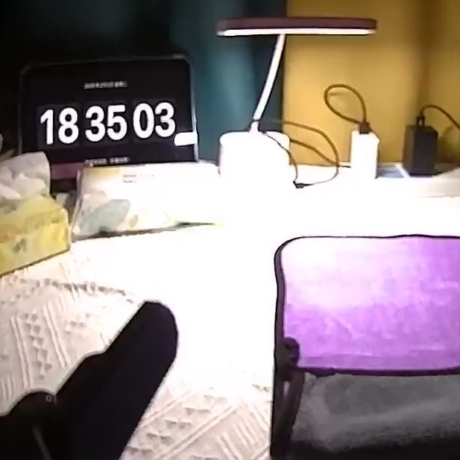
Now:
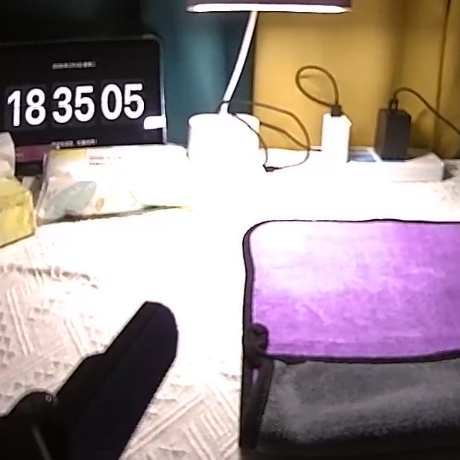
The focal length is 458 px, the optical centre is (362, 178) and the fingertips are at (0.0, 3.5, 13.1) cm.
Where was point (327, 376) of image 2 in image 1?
[354, 389]
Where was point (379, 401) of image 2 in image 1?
[403, 412]
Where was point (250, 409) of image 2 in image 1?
[280, 420]
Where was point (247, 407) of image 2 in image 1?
[278, 418]
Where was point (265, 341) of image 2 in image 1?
[296, 354]
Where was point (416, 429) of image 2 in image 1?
[438, 440]
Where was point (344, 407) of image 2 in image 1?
[369, 418]
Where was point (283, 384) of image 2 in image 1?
[313, 395]
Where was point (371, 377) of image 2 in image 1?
[396, 389]
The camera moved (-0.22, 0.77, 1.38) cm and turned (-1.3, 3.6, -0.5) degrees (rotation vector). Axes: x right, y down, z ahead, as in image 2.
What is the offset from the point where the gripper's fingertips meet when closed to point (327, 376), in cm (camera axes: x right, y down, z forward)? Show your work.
Same point in image 1: (354, 389)
Lens distortion: too large to triangulate
Depth by eye ≈ 28.8 cm
Right of the camera ≈ -2.3 cm
Down from the camera ≈ 13.4 cm
From the fingertips = (right, down, depth) − fingertips = (-2.3, 13.4, 28.8) − (0.0, 3.5, 13.1) = (-2.3, 9.9, 15.7) cm
Is that point where the fingertips would close? no
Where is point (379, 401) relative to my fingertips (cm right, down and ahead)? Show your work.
Same point in image 1: (403, 412)
Lens distortion: too large to triangulate
Depth by eye ≈ 26.2 cm
Right of the camera ≈ 1.1 cm
Down from the camera ≈ 13.9 cm
From the fingertips = (right, down, depth) − fingertips = (1.1, 13.9, 26.2) − (0.0, 3.5, 13.1) = (1.1, 10.4, 13.1) cm
Is that point where the fingertips would close? no
